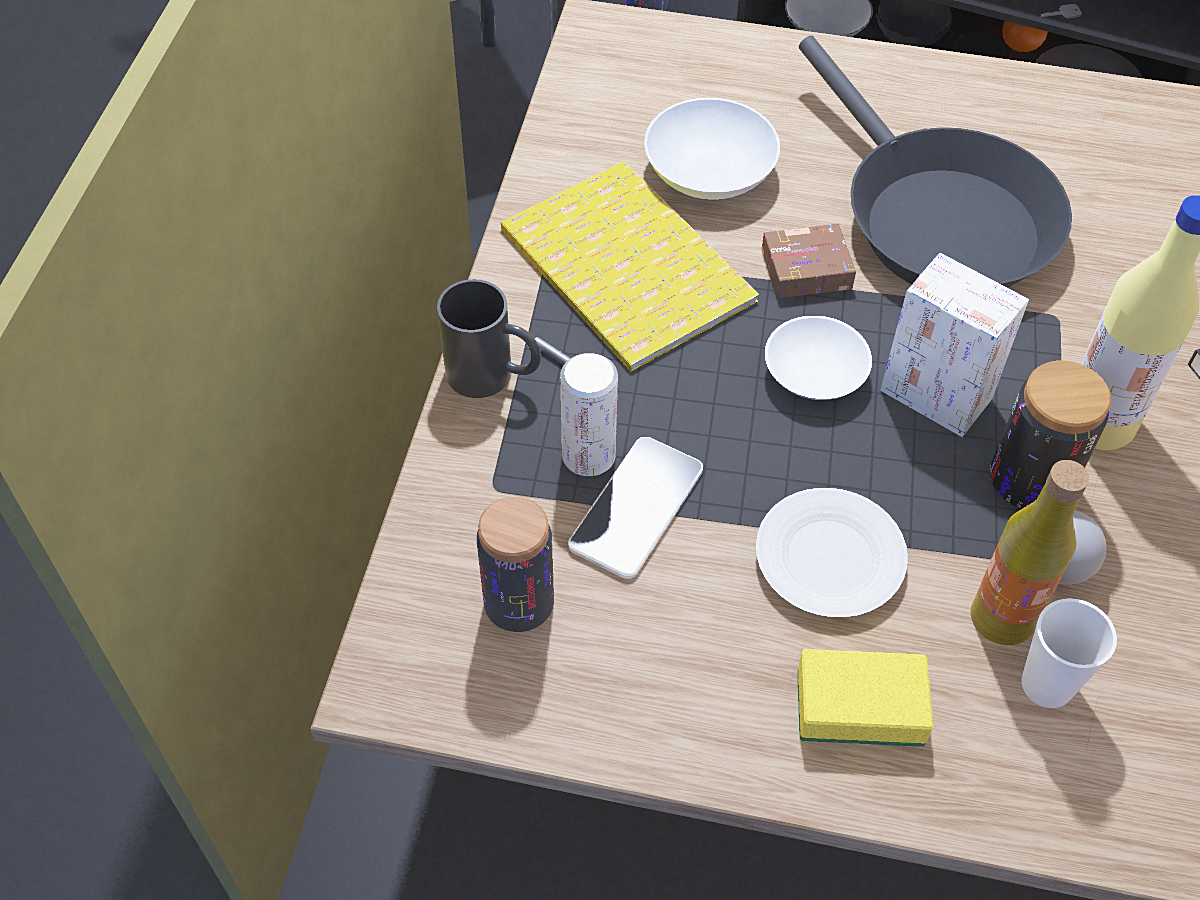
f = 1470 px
Tell me which of the spot at (502, 157) and the sponge near (864, 698) sits nearer to the lens. Use a full sentence.

Of the sponge near (864, 698) and the spot at (502, 157), the one nearer the lens is the sponge near (864, 698).

What's the distance between the sponge near (864, 698) and the bowl near (712, 147)? Use a full sentence.

The straight-line distance between the sponge near (864, 698) and the bowl near (712, 147) is 0.7 metres.

The mug near (483, 349) is how far from the camera? Use a full sentence.

From the lens, the mug near (483, 349) is about 1.4 metres away.

I'm wondering how far the bottle near (1146, 326) is from the mug near (483, 349). Use a full sentence.

Between the mug near (483, 349) and the bottle near (1146, 326), the distance is 0.6 metres.

Is the gap between the camera and the bottle near (1146, 326) smaller than 0.6 metres?

No

